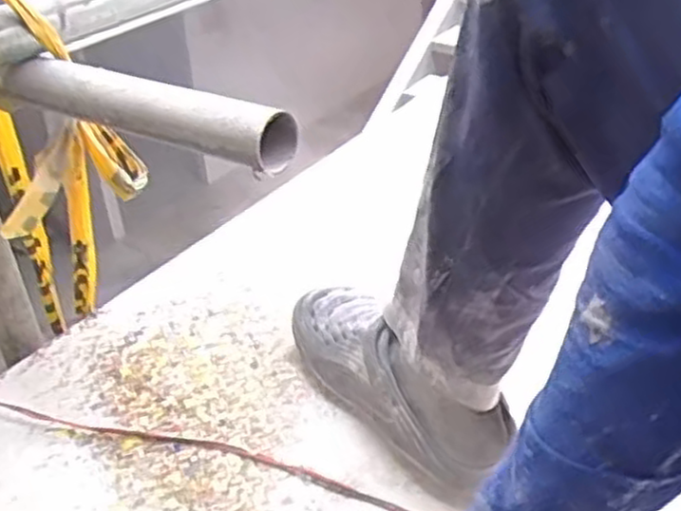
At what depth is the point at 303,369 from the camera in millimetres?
798

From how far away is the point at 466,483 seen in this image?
63.2 cm

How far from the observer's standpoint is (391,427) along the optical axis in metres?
0.687

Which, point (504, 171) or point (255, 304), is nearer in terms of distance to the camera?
point (504, 171)

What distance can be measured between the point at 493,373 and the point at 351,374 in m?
0.166

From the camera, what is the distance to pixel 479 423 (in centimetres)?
62.3

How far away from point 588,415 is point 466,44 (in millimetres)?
265

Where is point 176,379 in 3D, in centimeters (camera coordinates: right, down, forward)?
(-17.6, 13.3, 79.2)

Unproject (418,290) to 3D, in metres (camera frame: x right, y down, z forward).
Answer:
(0.066, 0.029, 0.625)

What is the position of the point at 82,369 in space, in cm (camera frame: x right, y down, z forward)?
(-28.0, 12.4, 80.4)

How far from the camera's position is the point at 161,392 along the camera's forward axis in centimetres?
77.6

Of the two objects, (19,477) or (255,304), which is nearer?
(19,477)

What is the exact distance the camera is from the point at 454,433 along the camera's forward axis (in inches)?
24.74

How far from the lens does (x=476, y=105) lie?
19.17 inches

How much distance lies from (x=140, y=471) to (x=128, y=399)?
0.097 meters

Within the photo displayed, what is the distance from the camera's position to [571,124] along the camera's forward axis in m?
0.433

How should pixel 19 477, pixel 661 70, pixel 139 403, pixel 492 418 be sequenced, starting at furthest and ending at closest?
pixel 139 403 → pixel 19 477 → pixel 492 418 → pixel 661 70

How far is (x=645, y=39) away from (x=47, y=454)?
2.049 feet

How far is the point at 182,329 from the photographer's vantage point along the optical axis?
0.861 m

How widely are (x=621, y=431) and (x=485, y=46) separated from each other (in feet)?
0.829

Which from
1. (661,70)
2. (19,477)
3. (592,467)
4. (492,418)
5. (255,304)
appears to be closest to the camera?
(592,467)

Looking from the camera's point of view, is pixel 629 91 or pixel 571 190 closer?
pixel 629 91

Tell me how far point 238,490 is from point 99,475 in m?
0.133
